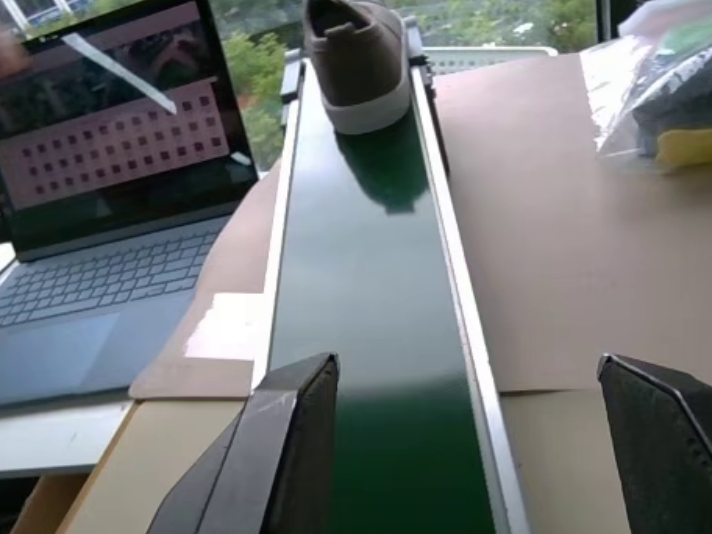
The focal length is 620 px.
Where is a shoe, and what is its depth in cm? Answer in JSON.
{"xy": [355, 38], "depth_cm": 33.4}
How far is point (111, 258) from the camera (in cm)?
61.1
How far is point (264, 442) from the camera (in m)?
0.071
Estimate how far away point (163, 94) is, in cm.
61.5
